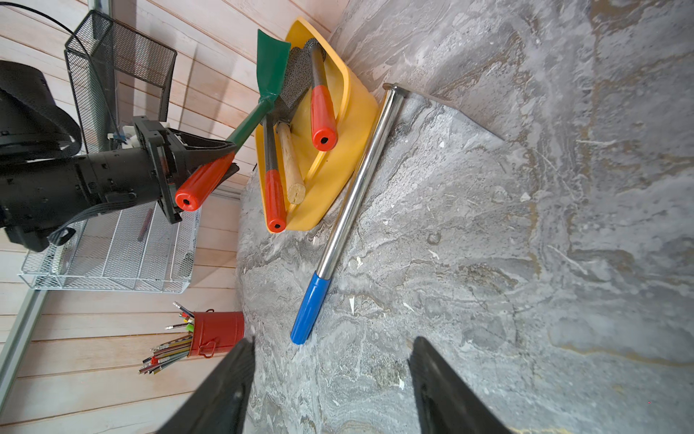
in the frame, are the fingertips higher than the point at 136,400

yes

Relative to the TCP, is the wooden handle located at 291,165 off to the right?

no

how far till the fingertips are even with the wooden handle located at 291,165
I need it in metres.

0.265 m

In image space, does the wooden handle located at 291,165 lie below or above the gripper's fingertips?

above

